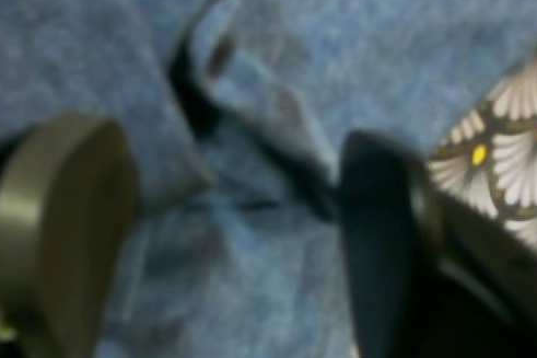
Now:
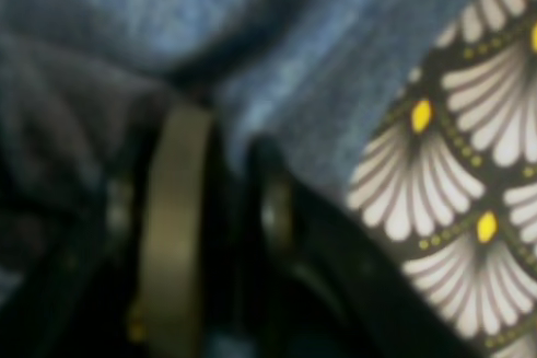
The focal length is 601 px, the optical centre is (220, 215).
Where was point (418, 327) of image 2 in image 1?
on the gripper
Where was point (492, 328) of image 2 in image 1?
hidden
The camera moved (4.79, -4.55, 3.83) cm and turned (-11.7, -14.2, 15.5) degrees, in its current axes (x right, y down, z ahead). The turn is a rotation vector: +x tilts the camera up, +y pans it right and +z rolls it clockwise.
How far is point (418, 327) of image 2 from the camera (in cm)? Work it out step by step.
Same point in image 1: it moves with the camera, so can't triangulate
Depth ≈ 7.0 cm
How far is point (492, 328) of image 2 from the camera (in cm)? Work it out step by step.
Same point in image 1: hidden, so can't triangulate
Depth ≈ 13.5 cm
